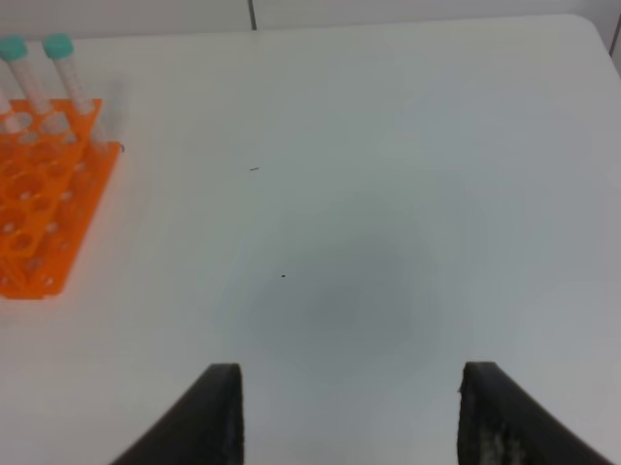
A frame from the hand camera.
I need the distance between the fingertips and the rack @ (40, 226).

approx. 38.0 cm

